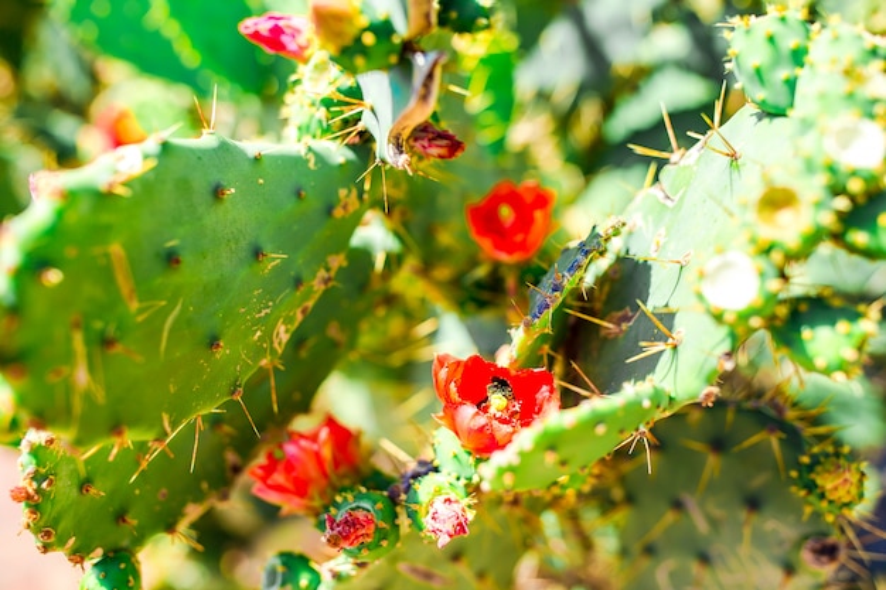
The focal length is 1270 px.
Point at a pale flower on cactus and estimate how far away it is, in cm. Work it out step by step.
Location: (447, 518)
Edges: (435, 538), (460, 498)
Span in pixels = √((460 - 435)² + (538 - 498)²) = 47 px
True span ≈ 2.1 cm
Distance from the camera = focal length × true span / span in pixels = 1270 × 2.1 / 47 = 56.7 cm
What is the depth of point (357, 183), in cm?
62.3
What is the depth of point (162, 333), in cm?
53.7
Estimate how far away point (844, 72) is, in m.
0.51
